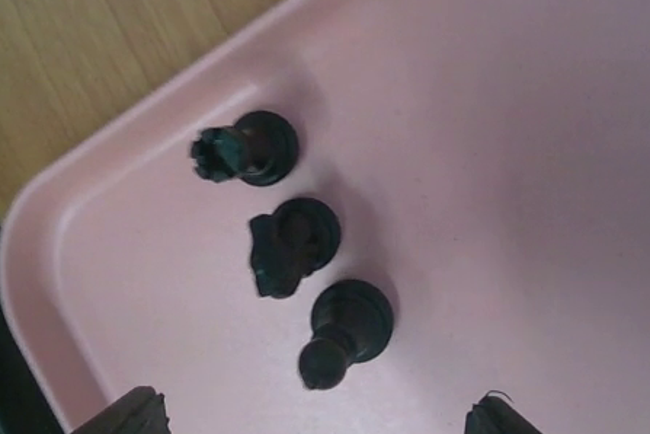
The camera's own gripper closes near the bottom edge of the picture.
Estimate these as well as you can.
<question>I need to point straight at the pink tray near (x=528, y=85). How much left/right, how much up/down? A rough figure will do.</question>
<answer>Right: 0.04 m, up: 0.05 m</answer>
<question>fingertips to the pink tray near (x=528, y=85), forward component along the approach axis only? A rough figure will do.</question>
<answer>Approximately 0.05 m</answer>
